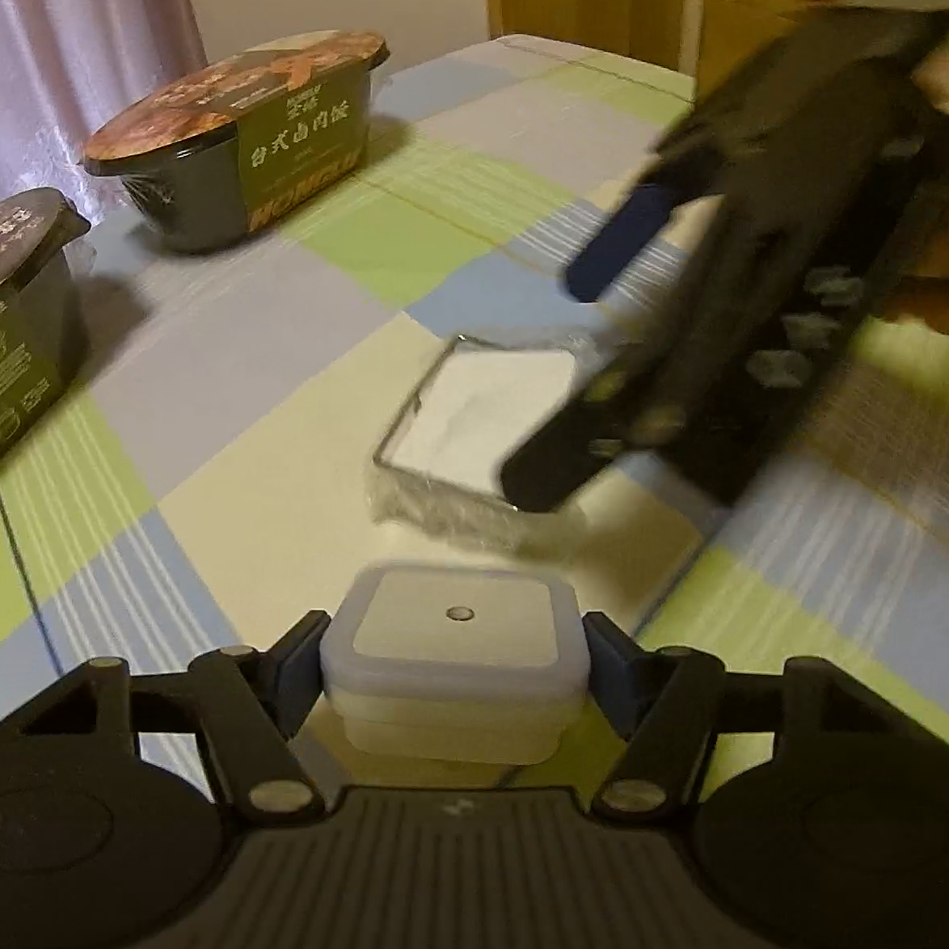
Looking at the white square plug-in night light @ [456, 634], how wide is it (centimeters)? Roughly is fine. 6 centimeters.
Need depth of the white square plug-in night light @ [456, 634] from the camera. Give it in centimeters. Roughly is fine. 13 centimeters.
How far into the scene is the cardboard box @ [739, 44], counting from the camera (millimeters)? 263 millimeters.
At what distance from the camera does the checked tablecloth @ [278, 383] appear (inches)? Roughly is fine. 10 inches.
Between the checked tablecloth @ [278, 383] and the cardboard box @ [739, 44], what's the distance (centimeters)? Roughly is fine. 33 centimeters.
